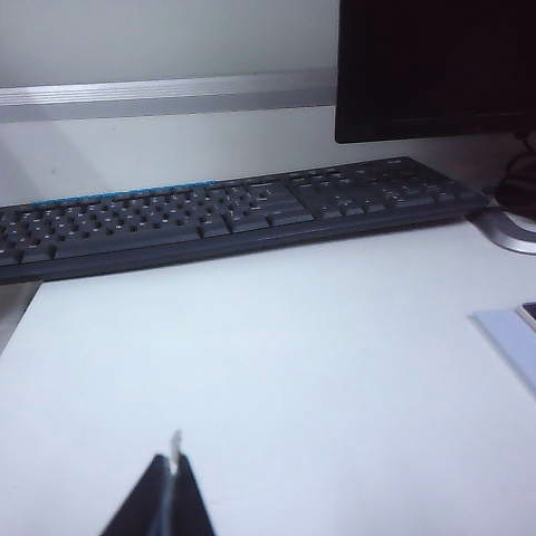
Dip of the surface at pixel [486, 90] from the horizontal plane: 86 deg
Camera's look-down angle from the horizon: 29 deg
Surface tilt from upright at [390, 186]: 90 deg
